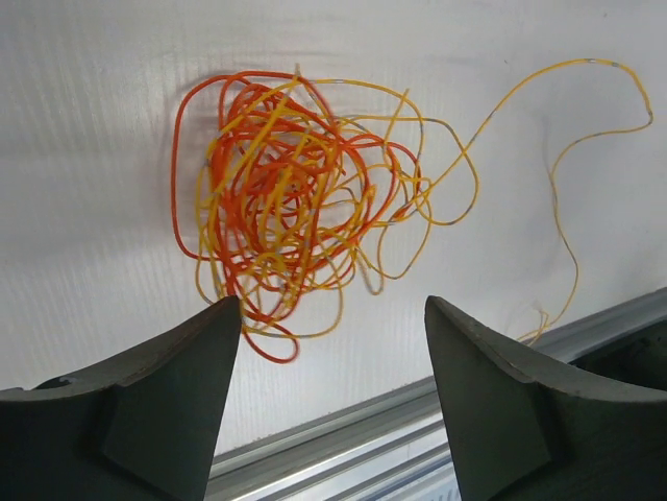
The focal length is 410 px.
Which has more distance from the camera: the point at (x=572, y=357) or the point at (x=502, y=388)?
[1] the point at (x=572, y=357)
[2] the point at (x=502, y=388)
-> [1] the point at (x=572, y=357)
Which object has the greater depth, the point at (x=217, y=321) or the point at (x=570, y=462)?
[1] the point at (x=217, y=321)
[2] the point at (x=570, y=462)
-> [1] the point at (x=217, y=321)
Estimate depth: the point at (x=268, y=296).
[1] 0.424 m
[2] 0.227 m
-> [2] 0.227 m
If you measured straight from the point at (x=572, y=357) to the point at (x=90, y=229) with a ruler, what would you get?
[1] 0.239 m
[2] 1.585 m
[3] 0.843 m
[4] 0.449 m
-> [4] 0.449 m
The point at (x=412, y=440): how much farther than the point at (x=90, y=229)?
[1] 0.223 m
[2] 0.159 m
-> [2] 0.159 m
